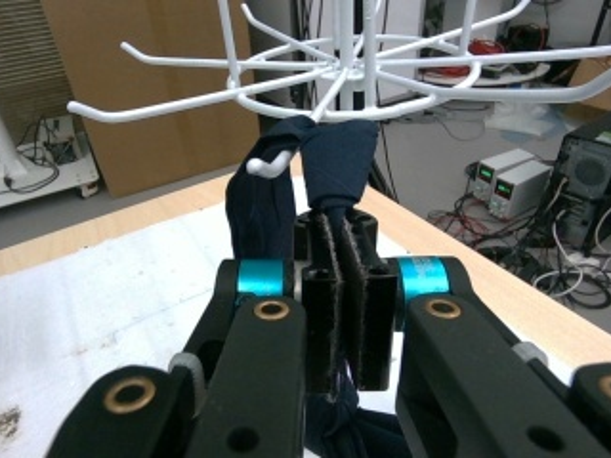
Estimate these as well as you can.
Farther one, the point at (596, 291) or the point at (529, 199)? the point at (529, 199)
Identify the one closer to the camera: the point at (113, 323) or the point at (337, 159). the point at (337, 159)
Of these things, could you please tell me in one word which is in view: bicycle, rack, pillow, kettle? Rack
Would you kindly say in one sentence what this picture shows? The picture shows a black robotic gripper holding dark cloth at a white rack with hooked arms, above a table in a cluttered workspace.
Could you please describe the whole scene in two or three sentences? A black gripper with shiny blue bands is holding a piece of dark navy fabric beside a white rack with curved arms. Below is a light wooden table with a white covering on it. In the background there are a large brown board, some electronic equipment and tangled cables on a grey floor.
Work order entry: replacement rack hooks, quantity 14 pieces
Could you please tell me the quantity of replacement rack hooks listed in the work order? 14 pieces
